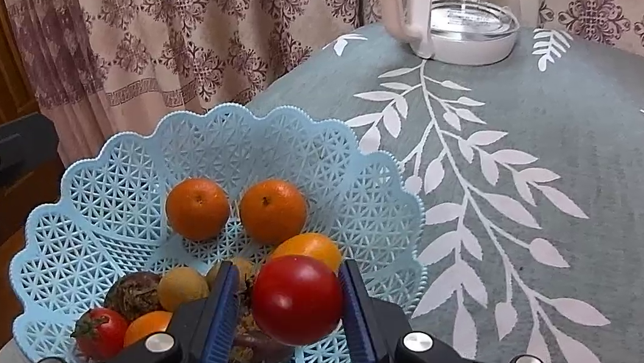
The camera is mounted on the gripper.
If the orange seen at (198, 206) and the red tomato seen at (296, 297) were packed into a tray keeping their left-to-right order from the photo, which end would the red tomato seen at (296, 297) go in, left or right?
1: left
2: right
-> 2
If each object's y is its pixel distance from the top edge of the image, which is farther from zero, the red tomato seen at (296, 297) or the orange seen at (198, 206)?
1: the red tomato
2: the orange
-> 1
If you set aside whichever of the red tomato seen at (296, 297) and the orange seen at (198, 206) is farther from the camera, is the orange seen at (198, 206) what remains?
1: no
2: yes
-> 1
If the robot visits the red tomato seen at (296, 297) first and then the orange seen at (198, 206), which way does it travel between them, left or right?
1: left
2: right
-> 1
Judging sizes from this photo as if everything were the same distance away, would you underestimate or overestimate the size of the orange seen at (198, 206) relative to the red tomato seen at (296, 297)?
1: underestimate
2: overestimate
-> 1
